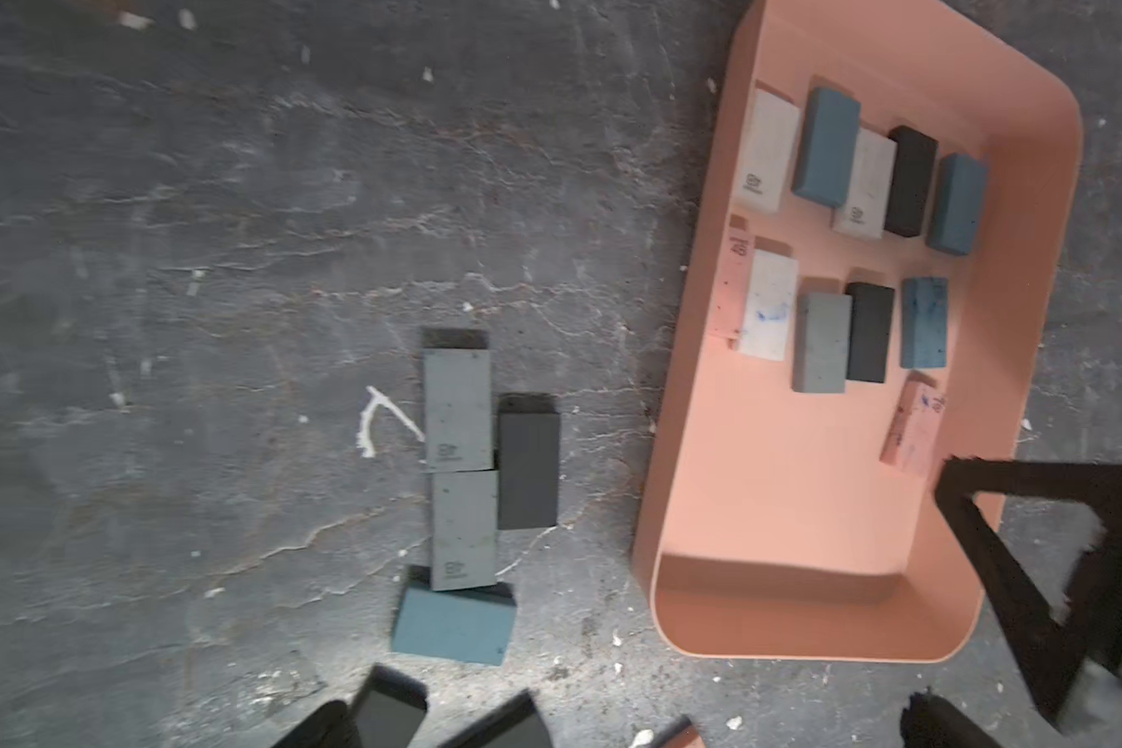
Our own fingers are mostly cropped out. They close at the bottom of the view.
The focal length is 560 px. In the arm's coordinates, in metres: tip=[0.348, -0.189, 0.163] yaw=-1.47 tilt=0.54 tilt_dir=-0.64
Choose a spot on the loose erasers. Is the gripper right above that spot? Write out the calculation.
Loose erasers: pixel (455, 414)
Where the gripper would land: (505, 531)
Offset right in the image: about -0.018 m
Offset up in the image: about 0.045 m
Image right, in the arm's axes = (cos(yaw), sin(yaw)) = (cos(-1.47), sin(-1.47)) = (0.101, -0.995)
Image up, in the arm's axes = (-sin(yaw), cos(yaw)) = (0.995, 0.101)
Move = offset right * image right + offset up * image up = -0.018 * (0.101, -0.995) + 0.045 * (0.995, 0.101) = (0.043, 0.022) m
New position = tip + move = (0.348, -0.189) + (0.043, 0.022) = (0.391, -0.167) m
Length of the move = sqrt(0.043^2 + 0.022^2) = 0.048 m
Lined up (within 0.02 m)? 0.048 >= 0.02, so no
